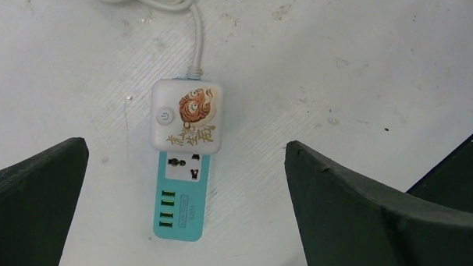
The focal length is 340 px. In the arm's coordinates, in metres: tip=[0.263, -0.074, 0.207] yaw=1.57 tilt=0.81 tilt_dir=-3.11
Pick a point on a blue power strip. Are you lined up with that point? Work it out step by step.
Blue power strip: pixel (180, 194)
Going straight down, the gripper lands at: (195, 119)
Gap right in the picture ≈ -0.016 m
Gap up in the picture ≈ -0.081 m
Picture right, in the arm's axes = (cos(yaw), sin(yaw)) = (cos(1.57), sin(1.57)) = (0.001, 1.000)
Picture up, in the arm's axes = (-sin(yaw), cos(yaw)) = (-1.000, 0.001)
Move = gap right · picture right + gap up · picture up = -0.016 · (0.001, 1.000) + (-0.081) · (-1.000, 0.001) = (0.081, -0.016) m
Goal = tip + move = (0.263, -0.074) + (0.081, -0.016) = (0.344, -0.090) m
Length of the move = √(0.081² + (-0.016)²) = 0.083 m
Lined up (within 0.02 m)? 0.083 ≥ 0.02, so no
